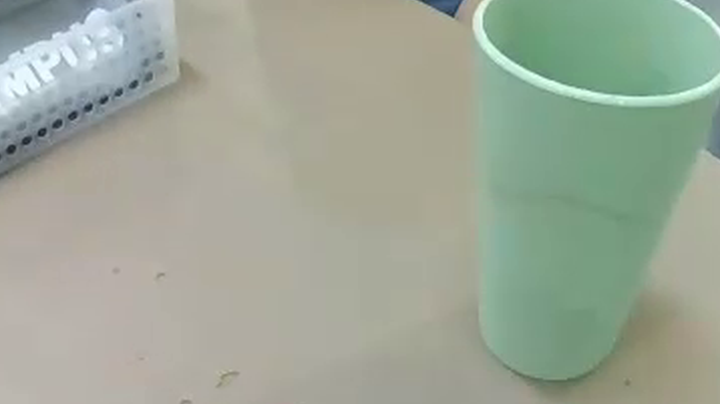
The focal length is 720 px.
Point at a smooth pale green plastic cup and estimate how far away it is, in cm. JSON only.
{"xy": [598, 175], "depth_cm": 23.0}
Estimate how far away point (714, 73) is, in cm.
23.3
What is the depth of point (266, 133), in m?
0.439
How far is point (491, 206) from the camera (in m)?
0.272
